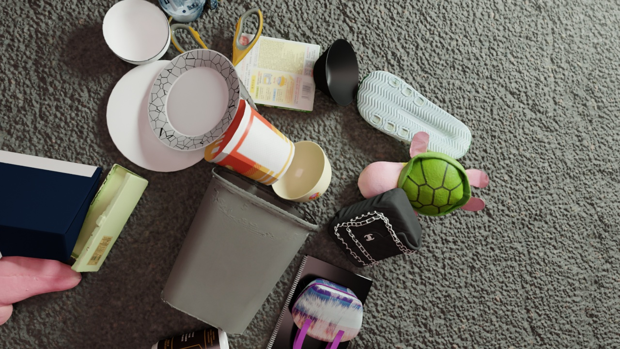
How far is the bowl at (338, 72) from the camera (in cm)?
85.4
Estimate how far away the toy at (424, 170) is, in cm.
84.4
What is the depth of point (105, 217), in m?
0.754
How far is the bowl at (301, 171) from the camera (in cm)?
83.9
